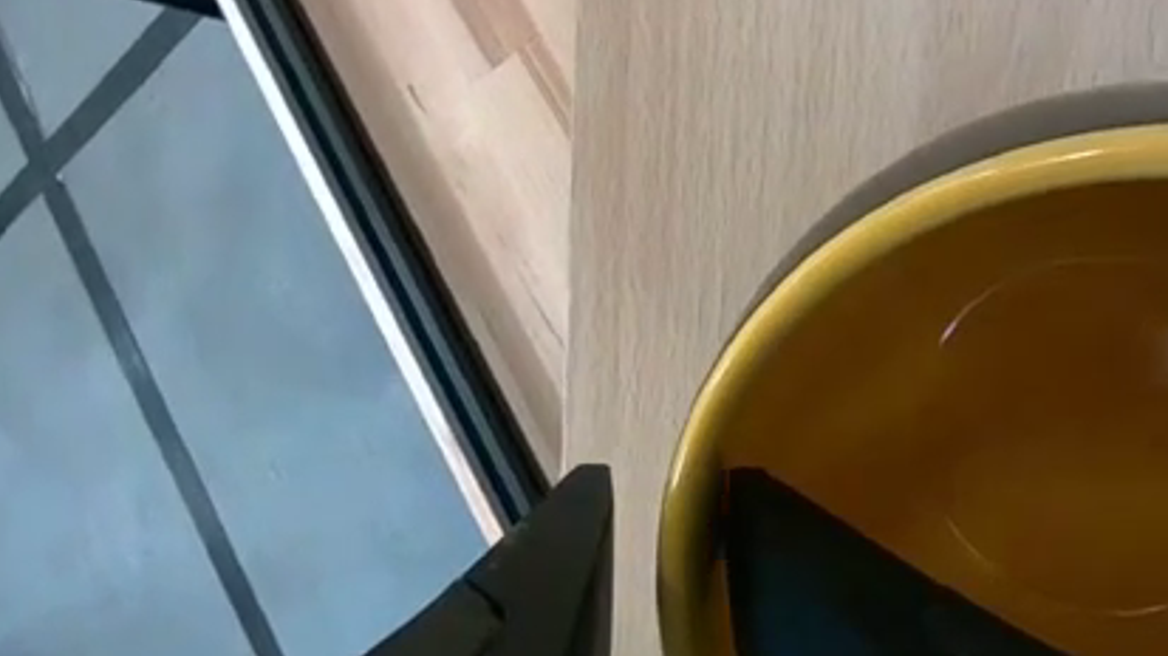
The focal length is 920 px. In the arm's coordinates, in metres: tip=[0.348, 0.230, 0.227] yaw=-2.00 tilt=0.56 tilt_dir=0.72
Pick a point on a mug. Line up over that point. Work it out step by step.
Mug: at (1104, 459)
Spot straight below the gripper: (684, 512)
Error right in the picture: about 0.043 m
Error up in the picture: about -0.003 m
Picture right, in the arm's axes = (cos(yaw), sin(yaw)) = (cos(-2.00), sin(-2.00)) = (-0.416, -0.909)
Picture up, in the arm's axes = (-sin(yaw), cos(yaw)) = (0.909, -0.416)
Move = error right * picture right + error up * picture up = 0.043 * (-0.416, -0.909) + (-0.003) * (0.909, -0.416) = (-0.021, -0.038) m
New position = tip + move = (0.348, 0.230) + (-0.021, -0.038) = (0.327, 0.192) m
Length of the move = sqrt((-0.021)^2 + (-0.038)^2) = 0.043 m
Lined up to begin with (within 0.02 m)? 0.043 >= 0.02, so no
